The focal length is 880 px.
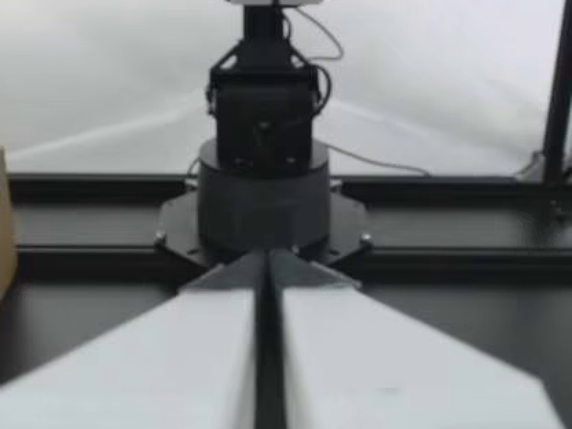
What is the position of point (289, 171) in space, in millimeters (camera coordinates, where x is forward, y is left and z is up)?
(754, -3, 37)

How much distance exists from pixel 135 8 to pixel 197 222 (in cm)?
27.3

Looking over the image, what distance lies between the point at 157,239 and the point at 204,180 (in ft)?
0.228

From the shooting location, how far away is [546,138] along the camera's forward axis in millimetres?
941

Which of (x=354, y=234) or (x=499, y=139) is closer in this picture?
(x=354, y=234)

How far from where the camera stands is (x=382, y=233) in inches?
33.92

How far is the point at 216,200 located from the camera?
76.8cm

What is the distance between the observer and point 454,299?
2.478 ft

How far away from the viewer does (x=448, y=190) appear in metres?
0.936

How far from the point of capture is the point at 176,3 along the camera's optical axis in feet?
3.102

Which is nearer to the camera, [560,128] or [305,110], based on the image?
[305,110]

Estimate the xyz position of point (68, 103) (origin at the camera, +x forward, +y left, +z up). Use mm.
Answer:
(977, 242, 123)

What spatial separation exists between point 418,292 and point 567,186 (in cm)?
27.1

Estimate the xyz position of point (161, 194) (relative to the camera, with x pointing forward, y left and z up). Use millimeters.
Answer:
(931, 132, 21)

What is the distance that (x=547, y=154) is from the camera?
3.089 feet

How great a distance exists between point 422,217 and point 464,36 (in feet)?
0.679

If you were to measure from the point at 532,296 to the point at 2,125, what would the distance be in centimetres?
59.3

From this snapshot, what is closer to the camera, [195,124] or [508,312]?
[508,312]

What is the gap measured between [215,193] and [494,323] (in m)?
0.261

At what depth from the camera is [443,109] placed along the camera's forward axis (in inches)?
38.86

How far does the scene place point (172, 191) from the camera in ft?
3.056
